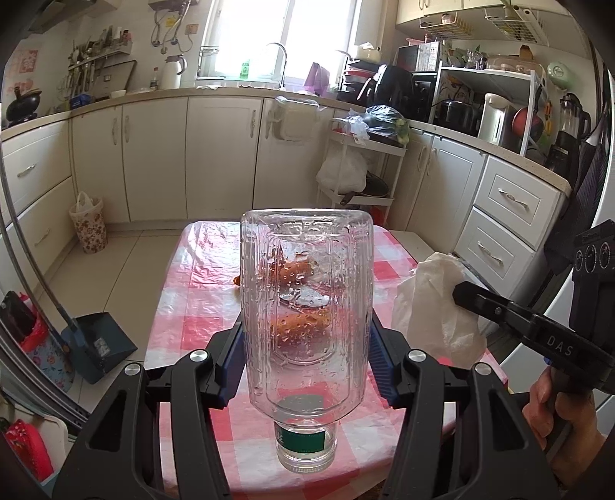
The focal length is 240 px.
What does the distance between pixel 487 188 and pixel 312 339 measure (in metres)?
0.93

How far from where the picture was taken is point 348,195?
103.2cm

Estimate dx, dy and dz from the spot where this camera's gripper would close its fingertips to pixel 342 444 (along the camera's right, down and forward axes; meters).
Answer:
(0.036, 0.158, 0.043)

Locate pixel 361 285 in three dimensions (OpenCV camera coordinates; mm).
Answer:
(22, 14, 90)

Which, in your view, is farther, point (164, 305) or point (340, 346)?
point (164, 305)

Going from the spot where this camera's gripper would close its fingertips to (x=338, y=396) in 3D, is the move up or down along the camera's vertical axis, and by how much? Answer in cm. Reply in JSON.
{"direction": "down", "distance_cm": 2.9}

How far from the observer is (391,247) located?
1.750ft

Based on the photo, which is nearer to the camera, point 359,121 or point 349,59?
point 359,121

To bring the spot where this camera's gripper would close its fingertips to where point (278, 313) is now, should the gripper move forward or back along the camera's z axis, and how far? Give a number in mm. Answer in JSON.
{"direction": "back", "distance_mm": 42}

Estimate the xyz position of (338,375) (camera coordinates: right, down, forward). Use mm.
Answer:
(14, 53, 90)

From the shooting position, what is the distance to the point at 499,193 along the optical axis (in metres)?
0.62

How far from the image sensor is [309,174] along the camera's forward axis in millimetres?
1207

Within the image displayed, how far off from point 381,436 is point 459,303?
164 mm

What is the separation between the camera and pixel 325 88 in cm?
135.8

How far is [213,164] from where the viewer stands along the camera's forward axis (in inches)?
41.97

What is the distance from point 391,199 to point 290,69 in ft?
3.56

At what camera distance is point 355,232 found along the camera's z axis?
89 mm

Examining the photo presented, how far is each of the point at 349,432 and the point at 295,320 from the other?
0.19 meters

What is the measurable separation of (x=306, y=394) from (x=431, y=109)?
1.47m

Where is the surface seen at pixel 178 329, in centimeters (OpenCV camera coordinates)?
(-16.3, 10.2, 26.0)

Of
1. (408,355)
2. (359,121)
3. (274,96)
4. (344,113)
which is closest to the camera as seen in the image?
(408,355)

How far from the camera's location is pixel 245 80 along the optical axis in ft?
4.21

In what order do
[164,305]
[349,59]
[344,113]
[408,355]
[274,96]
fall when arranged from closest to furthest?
1. [408,355]
2. [164,305]
3. [274,96]
4. [344,113]
5. [349,59]

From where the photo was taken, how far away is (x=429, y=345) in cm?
14.4

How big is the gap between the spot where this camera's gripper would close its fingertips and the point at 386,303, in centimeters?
28.2

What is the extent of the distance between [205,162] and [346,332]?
3.889ft

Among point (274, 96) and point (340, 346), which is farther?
point (274, 96)
